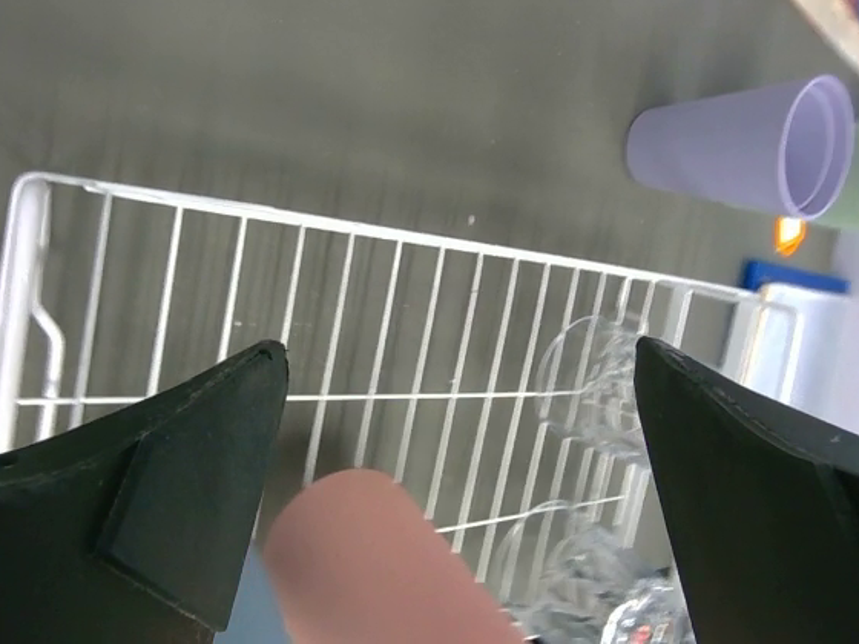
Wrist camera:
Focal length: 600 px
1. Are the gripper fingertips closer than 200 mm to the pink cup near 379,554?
Yes
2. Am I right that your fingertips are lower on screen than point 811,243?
Yes
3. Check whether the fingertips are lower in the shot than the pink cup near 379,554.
No
